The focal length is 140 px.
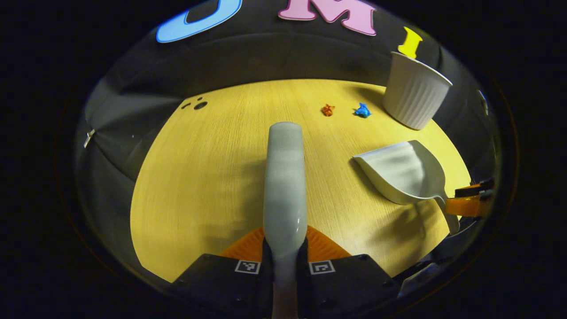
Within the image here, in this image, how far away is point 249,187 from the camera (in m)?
0.227

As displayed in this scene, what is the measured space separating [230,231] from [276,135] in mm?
174

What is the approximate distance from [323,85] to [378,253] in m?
0.578

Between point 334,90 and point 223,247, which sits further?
point 334,90

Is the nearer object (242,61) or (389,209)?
(389,209)

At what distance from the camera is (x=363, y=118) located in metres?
0.330

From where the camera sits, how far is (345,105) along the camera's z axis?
36.7 centimetres

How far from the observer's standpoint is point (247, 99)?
0.394 metres

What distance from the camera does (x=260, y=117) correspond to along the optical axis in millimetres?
334

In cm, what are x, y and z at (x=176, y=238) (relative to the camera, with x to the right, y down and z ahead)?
(-19.4, 15.7, 16.6)

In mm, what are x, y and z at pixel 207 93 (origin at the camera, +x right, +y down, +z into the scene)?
(-312, -319, 456)

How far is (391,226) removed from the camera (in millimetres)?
166

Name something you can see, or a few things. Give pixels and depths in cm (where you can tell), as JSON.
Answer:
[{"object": "bin", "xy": [414, 91]}, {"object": "small broom", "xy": [285, 177], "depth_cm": 12.1}, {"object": "dustpan", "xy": [402, 173], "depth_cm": 20.3}]

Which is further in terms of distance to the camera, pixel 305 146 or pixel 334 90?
pixel 334 90

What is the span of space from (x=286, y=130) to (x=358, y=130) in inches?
9.42

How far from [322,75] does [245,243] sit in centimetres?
62.2

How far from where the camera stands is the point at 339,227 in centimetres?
18.0

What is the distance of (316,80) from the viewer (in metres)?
0.478
